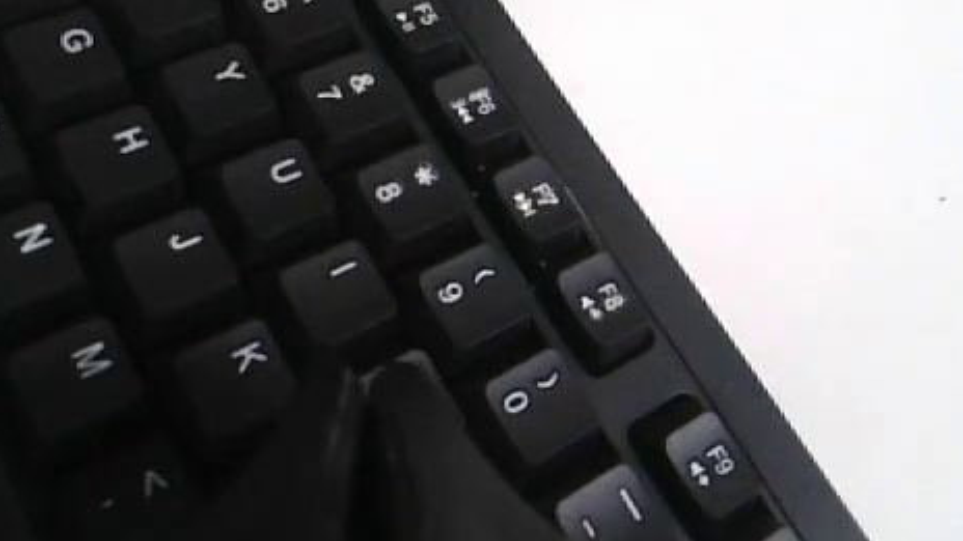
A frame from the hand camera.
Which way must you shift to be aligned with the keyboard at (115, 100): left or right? left
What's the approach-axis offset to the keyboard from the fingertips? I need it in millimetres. 52
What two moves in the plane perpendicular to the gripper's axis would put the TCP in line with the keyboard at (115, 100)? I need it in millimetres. left by 37, then up by 34
